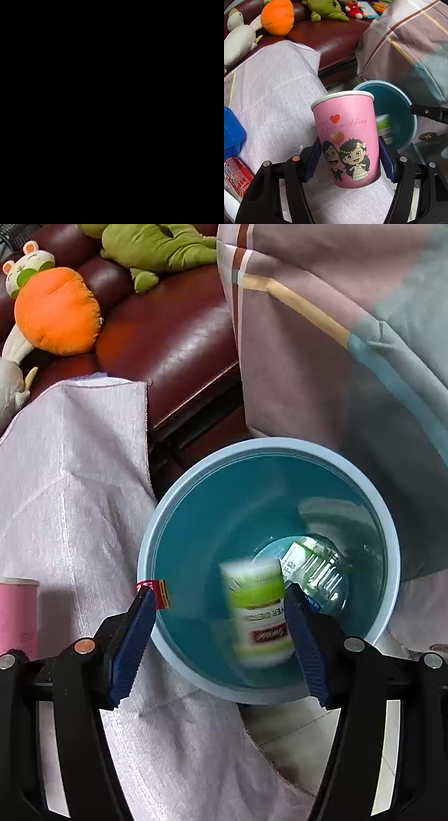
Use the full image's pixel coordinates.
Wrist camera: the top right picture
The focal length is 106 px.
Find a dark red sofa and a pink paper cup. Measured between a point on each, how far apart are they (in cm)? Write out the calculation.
Dark red sofa: at (326, 39), depth ≈ 43.0 cm
Pink paper cup: at (346, 138), depth ≈ 8.3 cm
Gap across the image ≈ 39.6 cm
Depth gap = 43.0 − 8.3 = 34.7 cm
Distance = √(gap across the image² + depth gap²) = √(39.6² + 34.7²) = 52.7 cm
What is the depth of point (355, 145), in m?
0.082
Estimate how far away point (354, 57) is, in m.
0.544
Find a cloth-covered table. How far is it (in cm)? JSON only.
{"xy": [274, 96], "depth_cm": 18.7}
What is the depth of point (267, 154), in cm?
14.0
